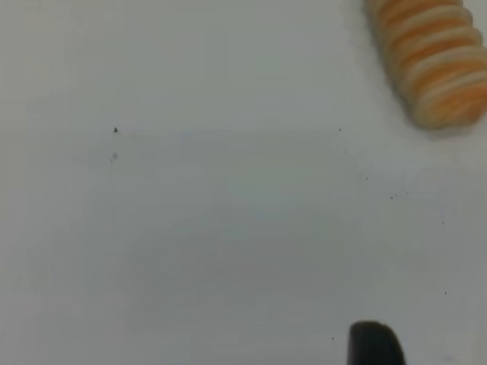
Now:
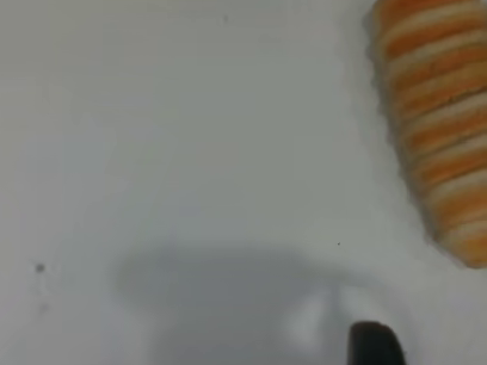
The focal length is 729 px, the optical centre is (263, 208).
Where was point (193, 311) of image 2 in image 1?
[227, 164]
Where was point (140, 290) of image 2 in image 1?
[187, 148]
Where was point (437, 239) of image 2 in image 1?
[412, 113]
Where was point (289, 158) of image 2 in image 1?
[303, 69]
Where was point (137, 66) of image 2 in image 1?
[196, 11]
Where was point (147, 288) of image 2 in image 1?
[193, 147]
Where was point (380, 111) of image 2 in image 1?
[370, 43]
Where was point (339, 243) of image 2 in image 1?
[339, 124]
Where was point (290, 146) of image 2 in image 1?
[304, 62]
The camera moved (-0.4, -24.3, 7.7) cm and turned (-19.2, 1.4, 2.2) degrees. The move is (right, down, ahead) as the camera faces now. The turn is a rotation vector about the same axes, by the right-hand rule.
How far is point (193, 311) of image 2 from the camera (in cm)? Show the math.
Same point in image 1: (227, 164)
Lens distortion: small
Without the rotation = (227, 164) rotated by (19.2, -1.4, -2.2) degrees = (198, -95)
Disparity in y = -95 - 311 = -406 px
Pixels from centre = -95 - 208 = -303 px
Depth = (focal length × move down - pixels from centre × move ahead) / disparity = (729 × (-24.3) - (-303) × 7.7) / (-406) = (-17714.7 - (-2333.1)) / (-406) = -15381.6 / (-406) = 37.9 cm
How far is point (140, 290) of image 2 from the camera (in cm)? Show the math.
Same point in image 1: (187, 148)
Lens distortion: small
Without the rotation = (187, 148) rotated by (19.2, -1.4, -2.2) degrees = (154, -112)
Disparity in y = -112 - 290 = -402 px
Pixels from centre = -112 - 208 = -320 px
Depth = (focal length × move down - pixels from centre × move ahead) / disparity = (729 × (-24.3) - (-320) × 7.7) / (-402) = (-17714.7 - (-2464)) / (-402) = -15250.7 / (-402) = 37.9 cm
